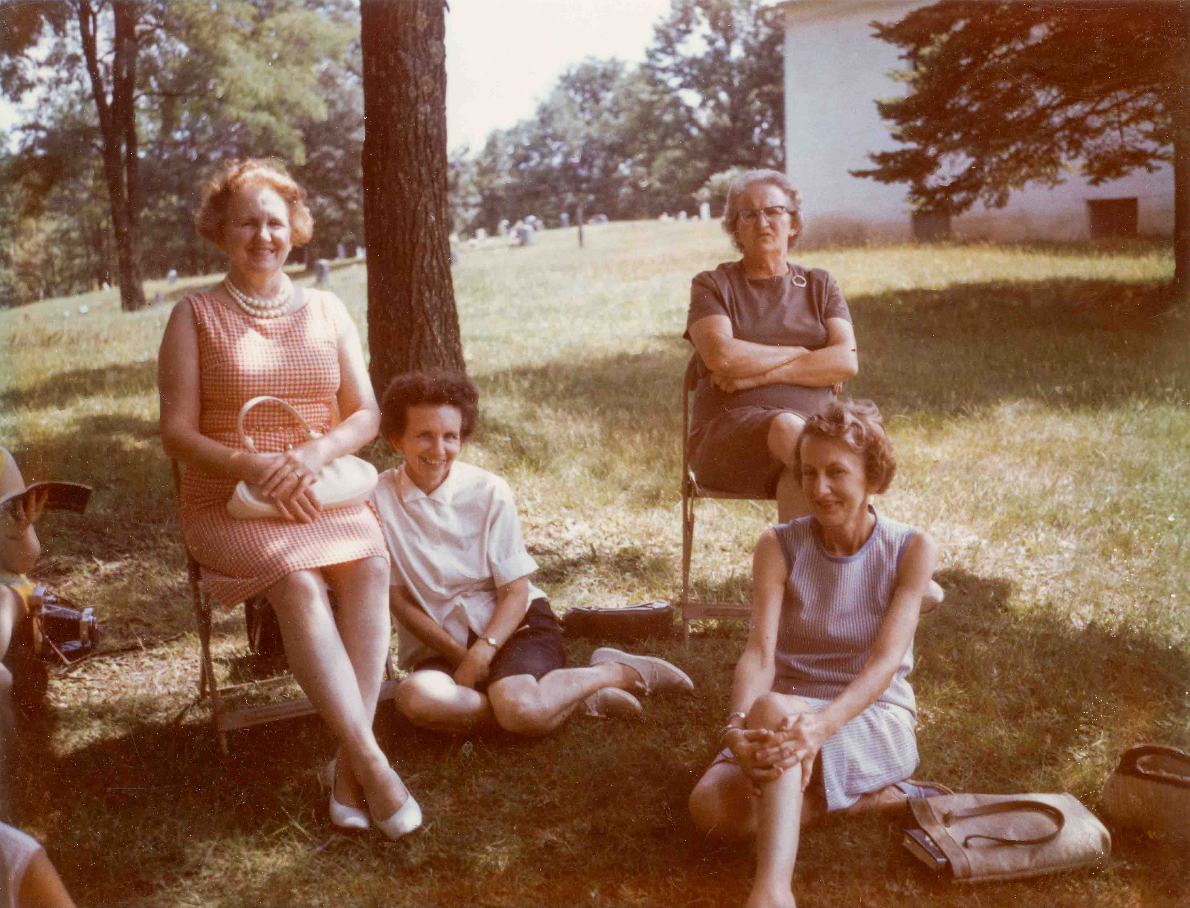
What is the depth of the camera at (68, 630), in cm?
393.8
